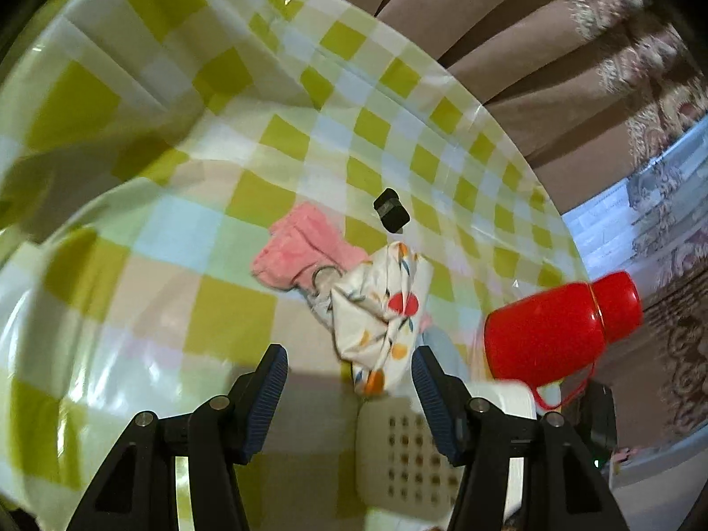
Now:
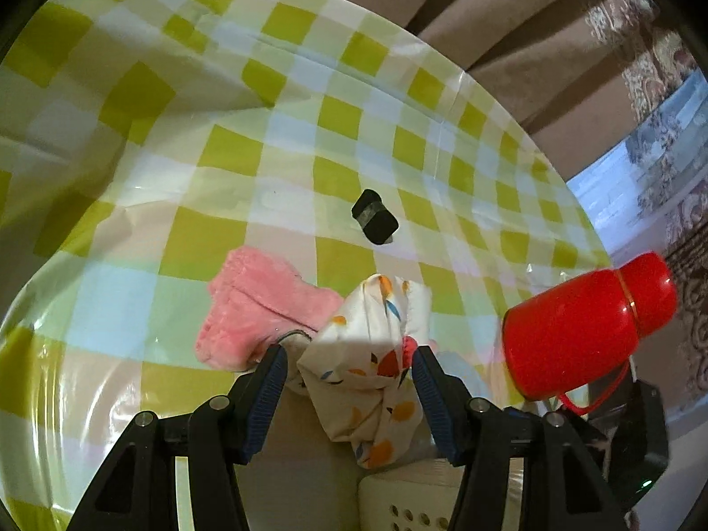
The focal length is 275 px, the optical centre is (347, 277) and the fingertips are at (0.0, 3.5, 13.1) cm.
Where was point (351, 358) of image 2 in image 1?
[374, 287]
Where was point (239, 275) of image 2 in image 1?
[300, 219]
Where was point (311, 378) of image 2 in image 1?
[340, 296]
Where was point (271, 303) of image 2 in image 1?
[319, 244]
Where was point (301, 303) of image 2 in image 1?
[340, 250]
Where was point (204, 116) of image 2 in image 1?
[268, 105]
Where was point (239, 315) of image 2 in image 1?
[295, 246]
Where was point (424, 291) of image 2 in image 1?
[428, 266]
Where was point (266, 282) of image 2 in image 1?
[319, 229]
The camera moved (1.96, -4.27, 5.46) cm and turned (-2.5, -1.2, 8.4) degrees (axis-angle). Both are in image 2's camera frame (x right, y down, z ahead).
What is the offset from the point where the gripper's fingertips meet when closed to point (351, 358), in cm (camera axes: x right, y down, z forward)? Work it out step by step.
Match in image 1: (374, 287)
Lens distortion: small
With the camera's turn undone = (374, 287) rotated by (2.5, 1.2, -8.4) degrees = (380, 271)
Disparity in y = 271 - 358 = -87 px
Pixels from centre = 271 - 277 = -6 px
Depth = (focal length * move down - pixels from centre * move ahead) / disparity = (275 * (-4.27) - (-6) * 5.46) / (-87) = (-1174.25 - (-32.76)) / (-87) = -1141.49 / (-87) = 13.1 cm
Right of the camera = (x - centre x) * depth / focal length = (351 - 347) * 13.1 / 275 = 0.2 cm
Down from the camera = (y - centre y) * depth / focal length = (358 - 277) * 13.1 / 275 = 3.9 cm
Offset = (right, down, depth) - fingertips = (0.2, 3.9, 13.1) - (0.0, 3.5, 13.1) = (0.2, 0.4, 0.0) cm
Between the fingers? yes
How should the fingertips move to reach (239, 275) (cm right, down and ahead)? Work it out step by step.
Match in image 1: (300, 219)
Lens distortion: small
With the camera's turn undone = (300, 219) rotated by (2.5, 1.2, -8.4) degrees = (297, 214)
Disparity in y = 214 - 275 = -61 px
Pixels from centre = 214 - 277 = -63 px
Depth = (focal length * move down - pixels from centre * move ahead) / disparity = (275 * (-4.27) - (-63) * 5.46) / (-61) = (-1174.25 - (-343.98)) / (-61) = -830.27 / (-61) = 13.6 cm
Right of the camera ≈ -5.7 cm
Down from the camera ≈ -0.1 cm
Offset = (right, down, depth) - fingertips = (-5.7, -0.1, 13.6) - (0.0, 3.5, 13.1) = (-5.7, -3.6, 0.5) cm
Between the fingers? no
